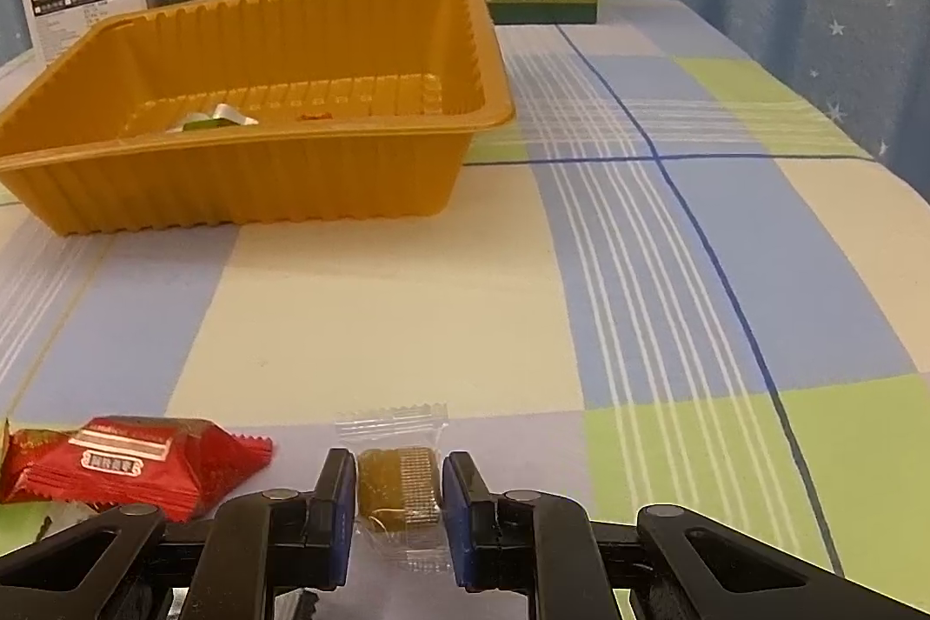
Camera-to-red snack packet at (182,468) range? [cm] 15.4 cm
